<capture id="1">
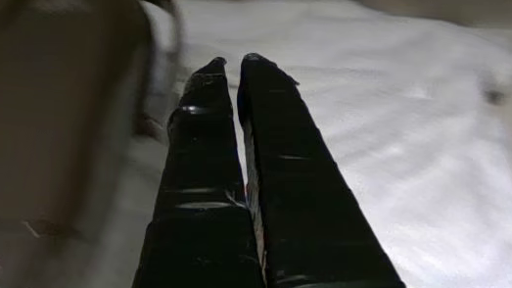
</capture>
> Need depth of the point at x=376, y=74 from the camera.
60.6 cm.
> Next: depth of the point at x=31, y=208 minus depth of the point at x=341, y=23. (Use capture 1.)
-31.3 cm.
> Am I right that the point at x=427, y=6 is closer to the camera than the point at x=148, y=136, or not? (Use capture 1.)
No.
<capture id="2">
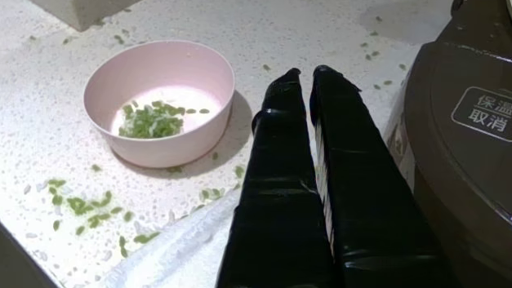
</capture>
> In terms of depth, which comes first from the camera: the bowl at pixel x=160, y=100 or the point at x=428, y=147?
The point at x=428, y=147.
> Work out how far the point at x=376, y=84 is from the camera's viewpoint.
45.9 cm.
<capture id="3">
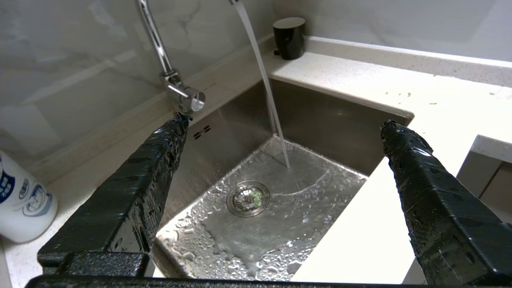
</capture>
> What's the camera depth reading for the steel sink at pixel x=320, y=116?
66.3 cm.
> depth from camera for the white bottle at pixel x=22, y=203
37.8 cm.
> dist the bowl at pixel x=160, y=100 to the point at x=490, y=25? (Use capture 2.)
28.2 cm.
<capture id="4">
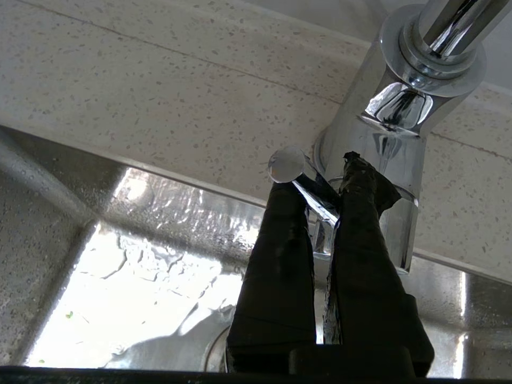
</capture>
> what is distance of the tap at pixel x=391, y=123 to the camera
14.7 cm.
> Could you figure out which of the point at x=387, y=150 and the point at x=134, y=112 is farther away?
The point at x=134, y=112.
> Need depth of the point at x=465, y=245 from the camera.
21.2 cm.
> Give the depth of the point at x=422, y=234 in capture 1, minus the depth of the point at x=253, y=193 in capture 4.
30.0 cm.
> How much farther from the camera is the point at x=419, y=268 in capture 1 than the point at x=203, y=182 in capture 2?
10.0 cm.
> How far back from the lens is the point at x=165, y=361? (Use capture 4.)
36.4 cm.
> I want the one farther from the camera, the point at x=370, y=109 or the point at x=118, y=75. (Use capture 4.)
The point at x=118, y=75.
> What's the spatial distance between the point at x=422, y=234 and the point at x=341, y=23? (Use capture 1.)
23.9 cm.
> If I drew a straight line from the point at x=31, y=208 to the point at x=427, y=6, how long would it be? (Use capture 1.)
47.3 cm.
